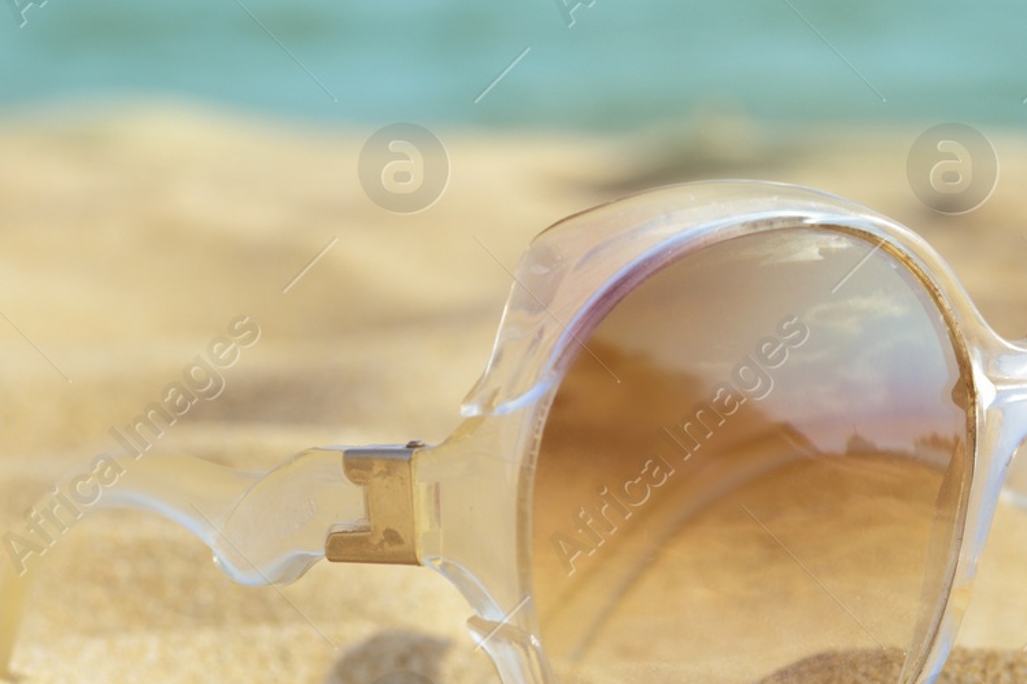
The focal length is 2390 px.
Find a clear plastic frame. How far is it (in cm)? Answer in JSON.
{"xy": [992, 377], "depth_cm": 28.0}
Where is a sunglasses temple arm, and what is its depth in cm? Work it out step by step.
Position in the image: (229, 520)
Edge pixels: (2, 572), (410, 484)
Apparent size = √((410 - 2)² + (572 - 484)²) = 417 px
Physical size ≈ 4.6 cm
Distance = focal length · physical size / apparent size = 2390 · 4.6 / 417 = 26.4 cm
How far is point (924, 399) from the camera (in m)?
0.276
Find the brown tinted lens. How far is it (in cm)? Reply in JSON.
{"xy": [752, 501], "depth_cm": 27.2}
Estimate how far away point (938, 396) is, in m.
0.277
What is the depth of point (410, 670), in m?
0.332
